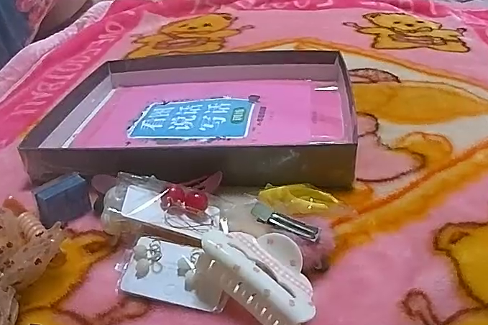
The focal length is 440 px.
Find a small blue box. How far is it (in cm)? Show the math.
Pixel: (65, 199)
Edge pixels: (57, 177), (68, 221)
Size in the image = sqrt((68 - 57)**2 + (221 - 177)**2) = 45 px
Real size ~ 3.7 cm
Distance = focal length * real size / size in the image = 440 * 3.7 / 45 = 36.2 cm
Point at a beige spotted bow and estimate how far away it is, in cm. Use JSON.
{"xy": [5, 251], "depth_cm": 28.0}
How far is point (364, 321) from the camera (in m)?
0.242
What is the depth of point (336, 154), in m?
0.330
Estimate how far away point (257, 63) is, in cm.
52.0
